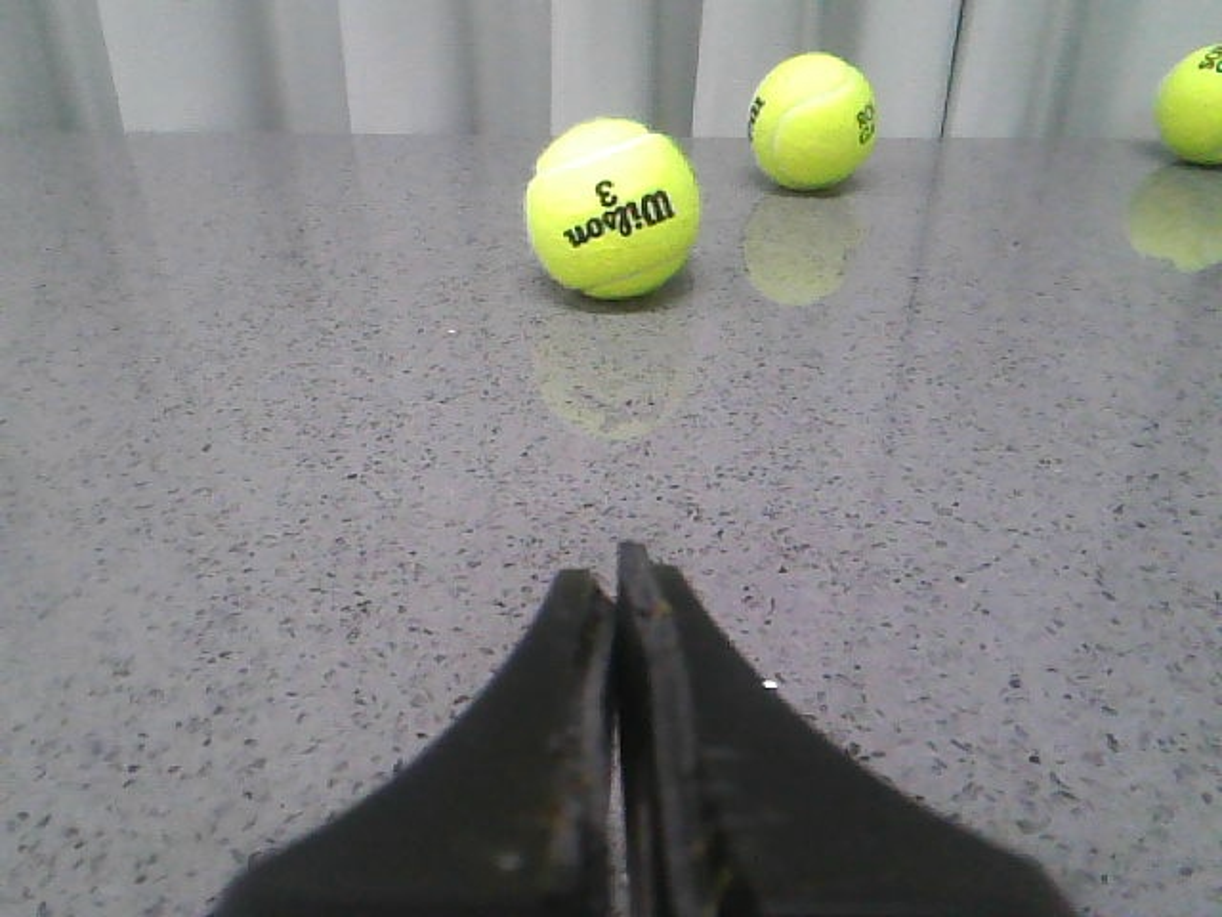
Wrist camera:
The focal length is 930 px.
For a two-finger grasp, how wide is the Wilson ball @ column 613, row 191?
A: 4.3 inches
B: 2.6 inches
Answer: B
